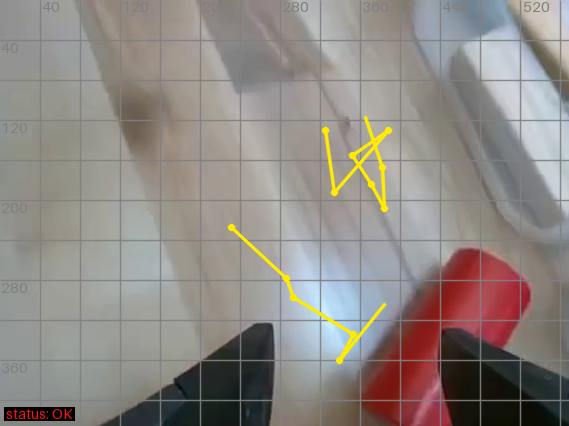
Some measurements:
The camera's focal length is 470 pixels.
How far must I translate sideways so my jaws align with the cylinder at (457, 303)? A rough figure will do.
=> 31 millimetres right
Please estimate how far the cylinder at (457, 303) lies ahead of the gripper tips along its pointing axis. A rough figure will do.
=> 32 millimetres
